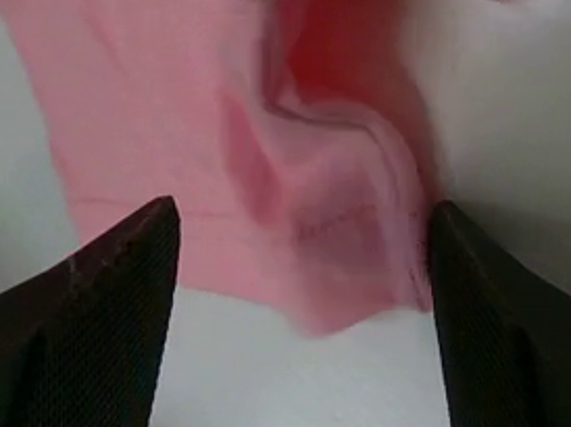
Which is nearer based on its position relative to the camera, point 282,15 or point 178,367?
point 282,15

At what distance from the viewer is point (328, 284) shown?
0.545ft

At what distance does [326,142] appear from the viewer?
0.482ft

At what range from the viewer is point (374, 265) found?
16.1 centimetres

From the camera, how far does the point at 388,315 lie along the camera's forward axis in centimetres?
17.4

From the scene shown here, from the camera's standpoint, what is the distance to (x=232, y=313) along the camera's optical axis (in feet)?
0.745

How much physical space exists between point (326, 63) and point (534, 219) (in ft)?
0.155

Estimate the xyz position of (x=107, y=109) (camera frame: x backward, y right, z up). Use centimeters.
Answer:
(-22.6, -4.9, 2.9)

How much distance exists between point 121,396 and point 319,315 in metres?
0.058

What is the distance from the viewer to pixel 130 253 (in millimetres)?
124

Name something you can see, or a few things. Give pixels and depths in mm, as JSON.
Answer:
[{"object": "pink cloth", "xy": [338, 140], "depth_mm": 146}]

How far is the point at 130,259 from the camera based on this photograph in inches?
4.86

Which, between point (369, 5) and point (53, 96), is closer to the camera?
point (369, 5)

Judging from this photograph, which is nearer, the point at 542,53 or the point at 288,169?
the point at 542,53

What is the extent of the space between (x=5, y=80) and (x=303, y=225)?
0.534 feet

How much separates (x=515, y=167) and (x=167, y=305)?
66 mm

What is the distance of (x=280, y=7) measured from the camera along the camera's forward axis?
13.9cm

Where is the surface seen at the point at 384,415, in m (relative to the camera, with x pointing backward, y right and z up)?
(-0.192, 0.023, -0.046)
